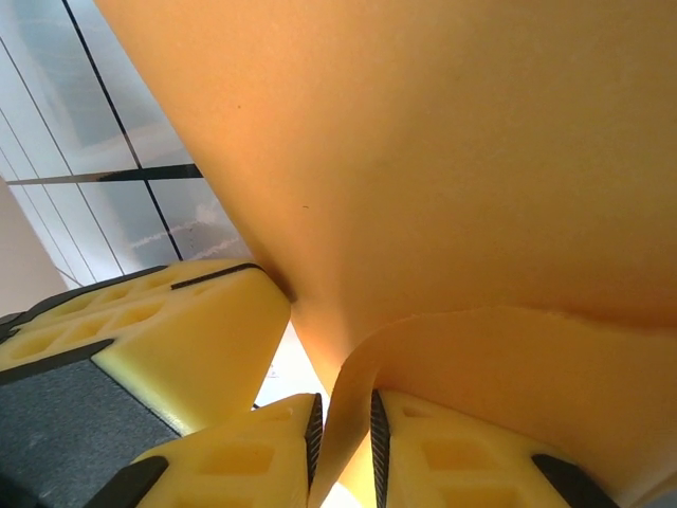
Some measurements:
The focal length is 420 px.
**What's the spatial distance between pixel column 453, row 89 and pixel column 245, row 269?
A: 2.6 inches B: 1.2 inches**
A

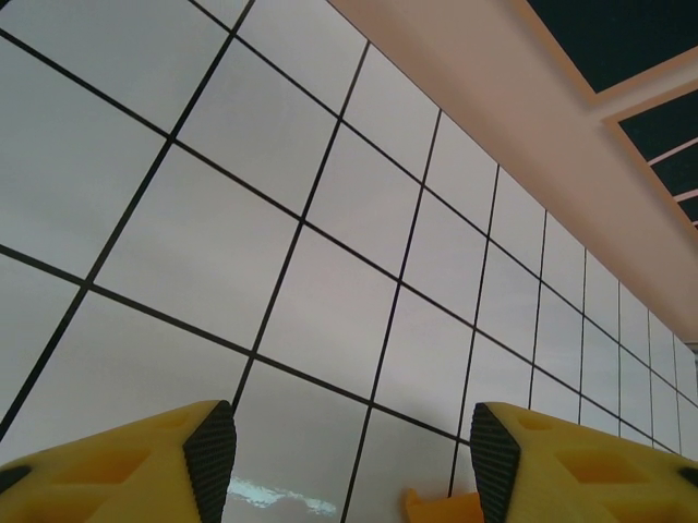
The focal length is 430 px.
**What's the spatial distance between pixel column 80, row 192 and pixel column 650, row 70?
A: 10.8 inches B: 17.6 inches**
B

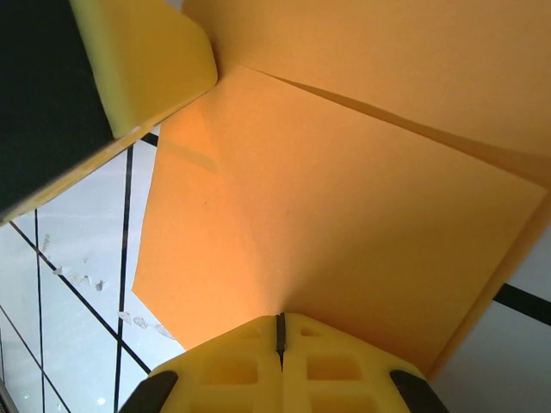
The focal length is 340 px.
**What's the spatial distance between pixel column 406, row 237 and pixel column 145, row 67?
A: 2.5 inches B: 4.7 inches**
A

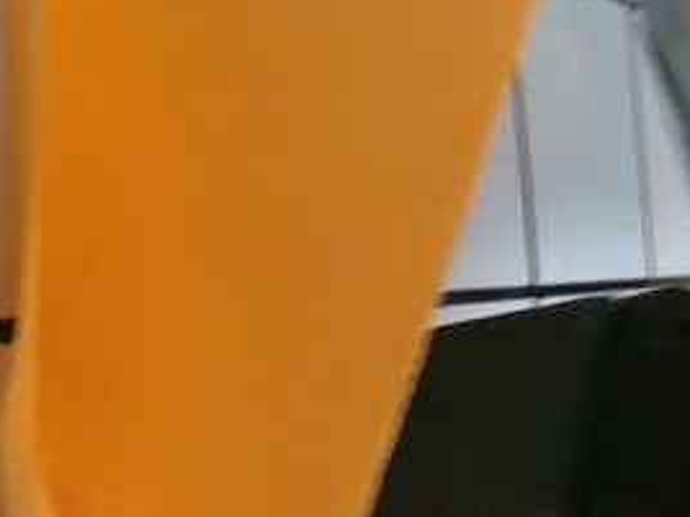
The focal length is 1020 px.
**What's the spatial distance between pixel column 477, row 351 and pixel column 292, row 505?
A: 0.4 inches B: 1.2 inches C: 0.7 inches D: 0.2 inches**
B

